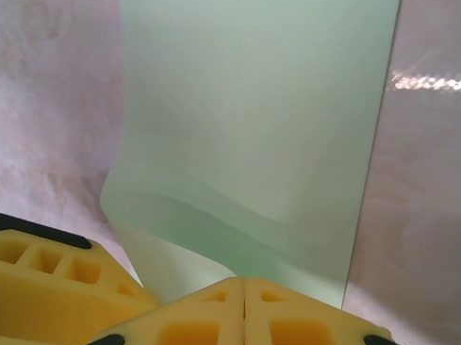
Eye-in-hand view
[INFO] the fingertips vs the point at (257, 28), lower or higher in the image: lower
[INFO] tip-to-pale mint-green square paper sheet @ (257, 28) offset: 0.3 centimeters right, then 6.0 centimeters up, then 3.2 centimeters forward
